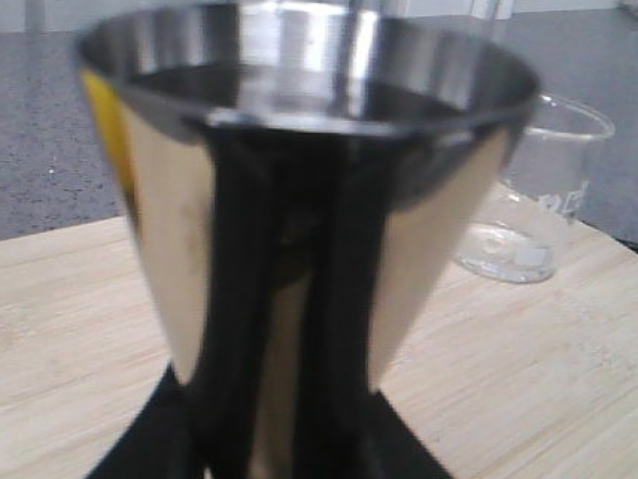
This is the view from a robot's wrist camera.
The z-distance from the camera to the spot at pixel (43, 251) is 25 cm.
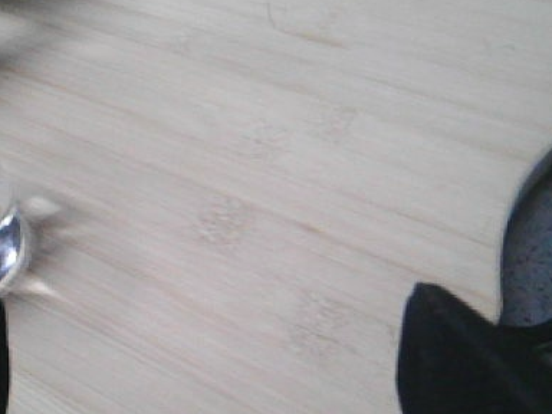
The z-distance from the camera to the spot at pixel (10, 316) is 20 cm.
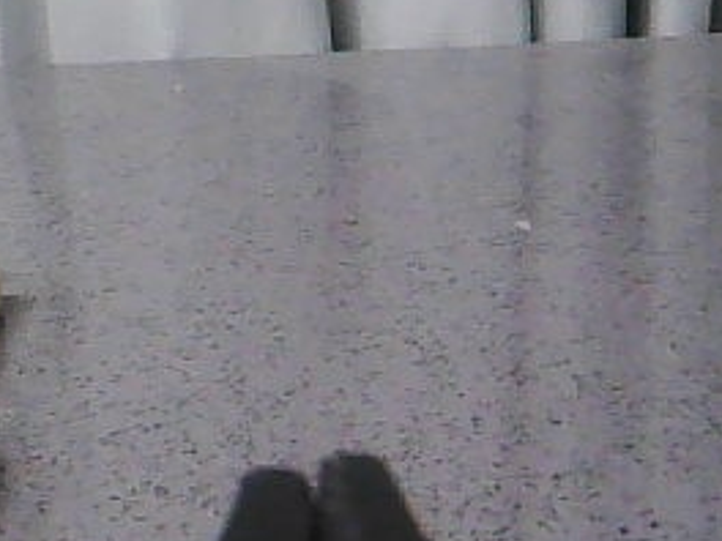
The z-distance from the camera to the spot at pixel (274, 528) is 10 cm.
